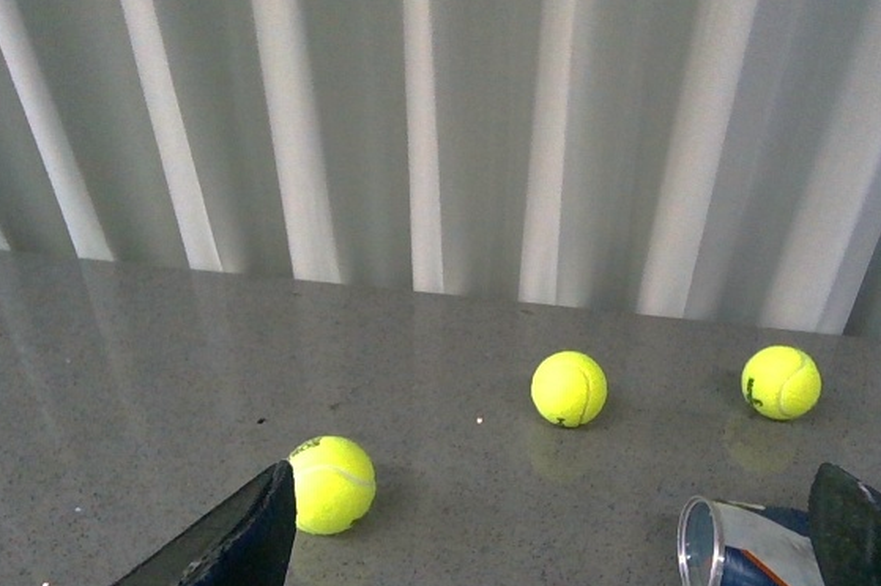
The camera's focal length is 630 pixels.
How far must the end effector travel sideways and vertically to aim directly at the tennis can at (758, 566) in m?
Right 0.152 m; down 0.224 m
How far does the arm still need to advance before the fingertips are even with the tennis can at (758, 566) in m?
0.182 m
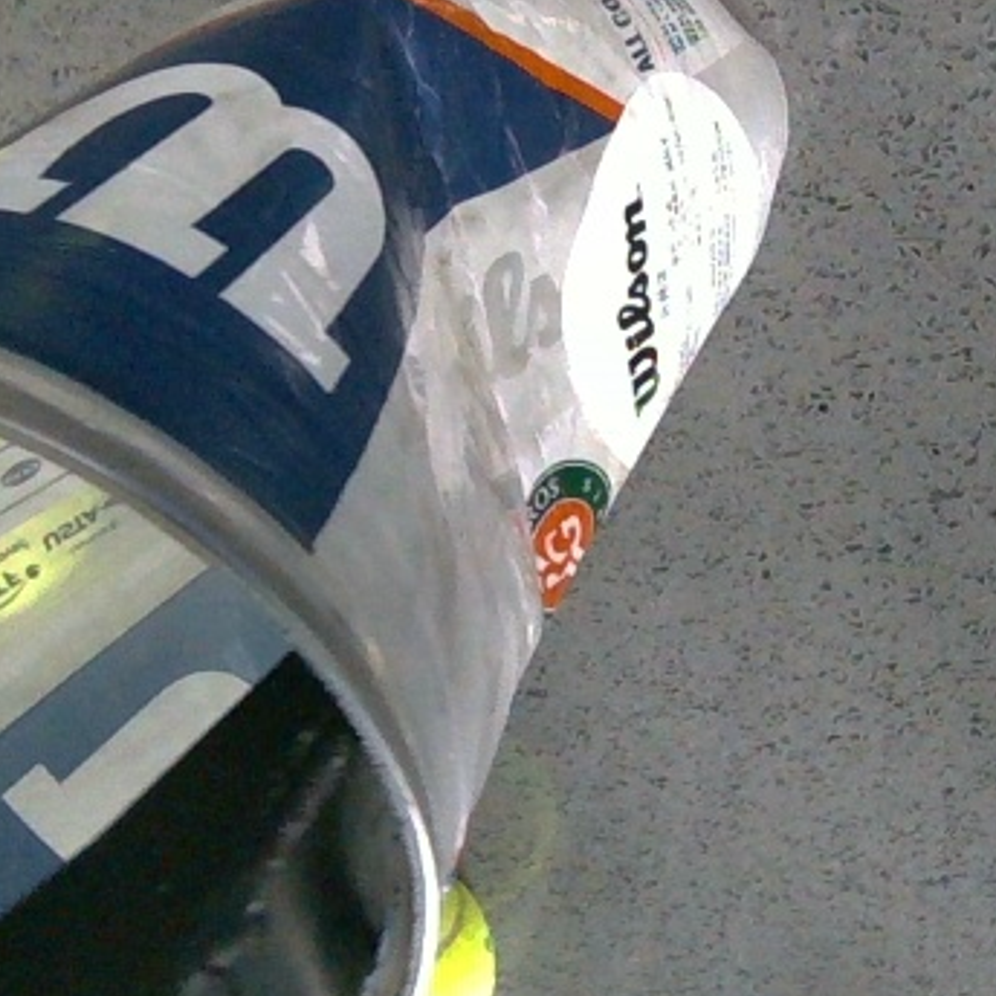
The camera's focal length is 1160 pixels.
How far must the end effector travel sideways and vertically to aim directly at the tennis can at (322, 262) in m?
Left 0.031 m; up 0.032 m
